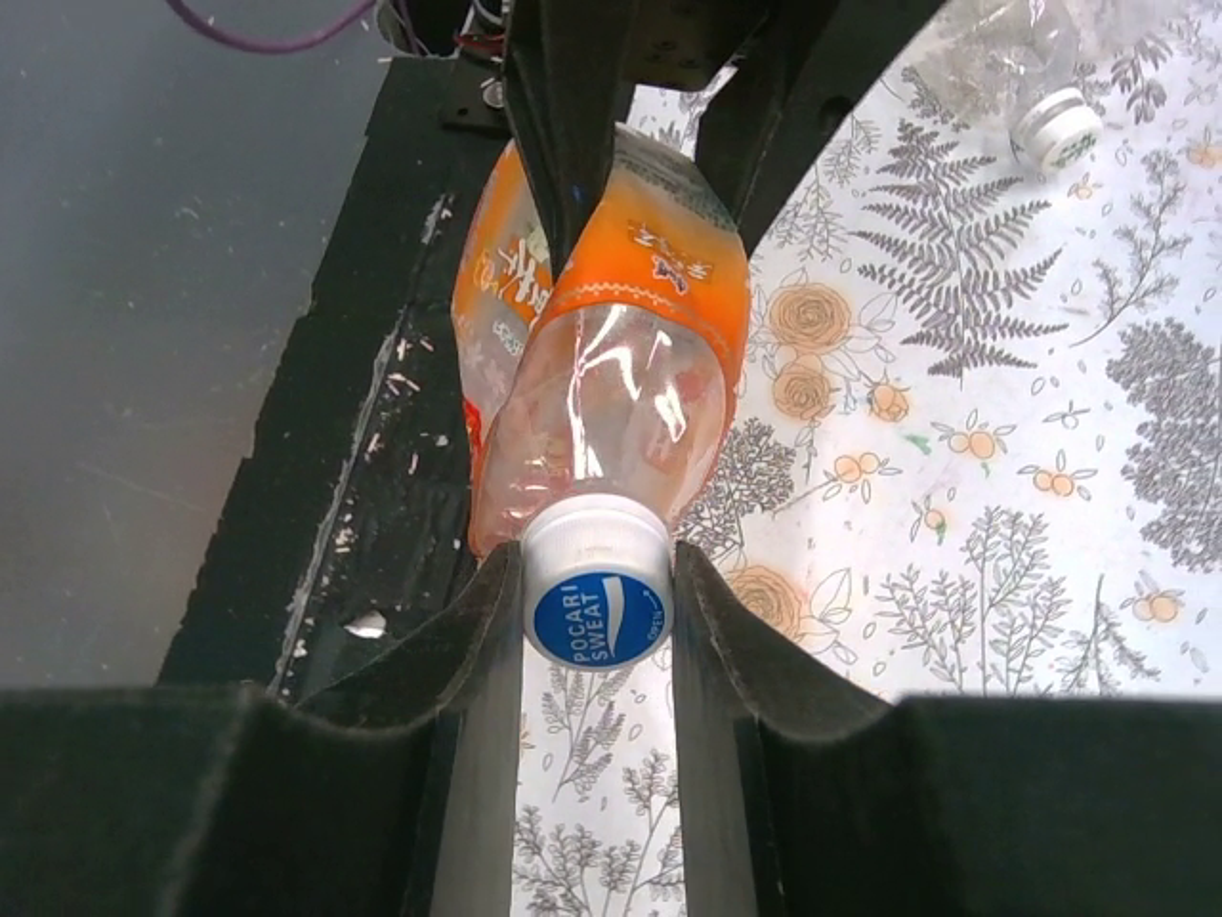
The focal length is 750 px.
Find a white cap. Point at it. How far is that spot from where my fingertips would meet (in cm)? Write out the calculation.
Where the fingertips would meet: pixel (604, 563), depth: about 14.9 cm
White cap: pixel (596, 549), depth: about 13.5 cm
Forward = object depth - fingertip depth = 13.5 - 14.9 = -1.4 cm
Right of the fingertips: about -0.1 cm
Down from the fingertips: about -0.4 cm
Total distance = sqrt(forward^2 + right^2 + down^2) = sqrt((-1.4)^2 + (-0.1)^2 + (-0.4)^2) = 1.5 cm
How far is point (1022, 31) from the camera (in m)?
0.382
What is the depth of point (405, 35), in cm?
46.7
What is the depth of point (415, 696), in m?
0.078
